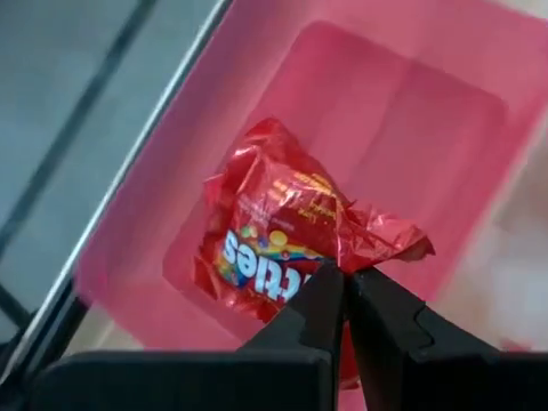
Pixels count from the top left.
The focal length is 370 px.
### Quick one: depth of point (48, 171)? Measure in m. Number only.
1.483

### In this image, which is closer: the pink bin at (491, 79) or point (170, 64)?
pink bin at (491, 79)

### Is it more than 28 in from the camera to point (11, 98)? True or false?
True

